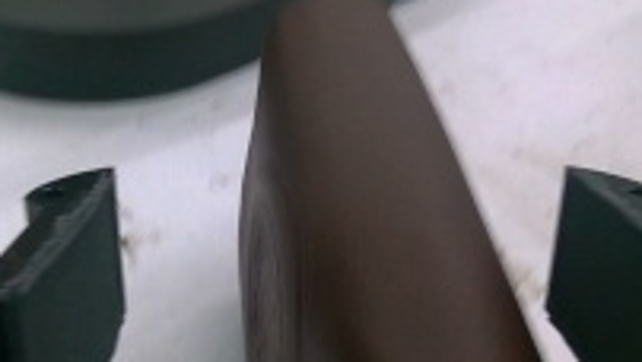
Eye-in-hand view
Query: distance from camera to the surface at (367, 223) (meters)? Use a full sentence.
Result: The surface at (367, 223) has a depth from the camera of 0.103 m.
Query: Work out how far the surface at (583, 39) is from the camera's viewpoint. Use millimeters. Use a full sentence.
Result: The estimated depth of the surface at (583, 39) from the camera is 352 mm.
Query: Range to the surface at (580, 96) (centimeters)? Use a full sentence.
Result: In this image, the depth of the surface at (580, 96) is roughly 30.5 cm.
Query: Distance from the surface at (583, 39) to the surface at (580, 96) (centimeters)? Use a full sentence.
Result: As the crow flies, the surface at (580, 96) to the surface at (583, 39) is 6.1 cm.
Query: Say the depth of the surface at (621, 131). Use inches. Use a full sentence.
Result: The z-distance from the camera to the surface at (621, 131) is 11.4 in.
